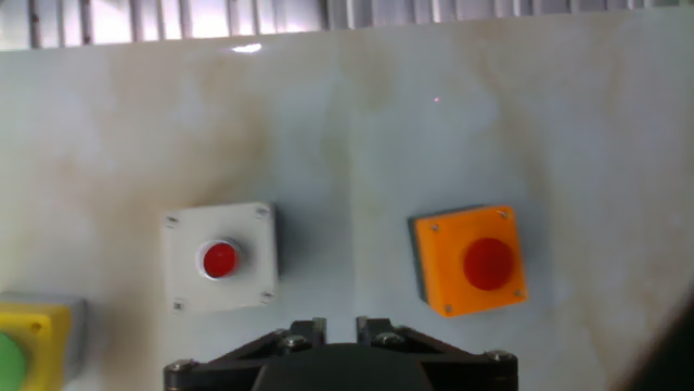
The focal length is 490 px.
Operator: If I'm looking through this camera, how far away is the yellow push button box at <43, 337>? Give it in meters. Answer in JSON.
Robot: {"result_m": 0.335}
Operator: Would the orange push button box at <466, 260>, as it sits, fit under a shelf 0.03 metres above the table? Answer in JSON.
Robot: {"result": false}
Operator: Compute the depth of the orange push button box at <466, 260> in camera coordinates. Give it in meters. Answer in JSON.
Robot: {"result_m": 0.386}
